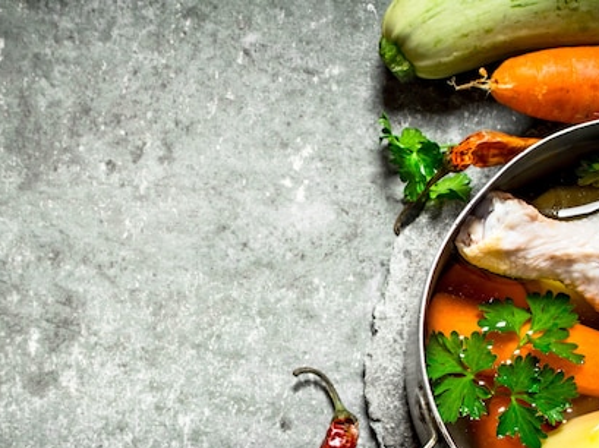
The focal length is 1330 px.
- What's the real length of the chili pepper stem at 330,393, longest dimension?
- Approx. 1.3 inches
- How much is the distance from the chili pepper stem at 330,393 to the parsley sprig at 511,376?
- Approx. 4.2 inches
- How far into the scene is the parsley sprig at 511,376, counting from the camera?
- Approx. 21.7 inches
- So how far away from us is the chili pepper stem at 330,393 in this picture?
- Approx. 24.7 inches
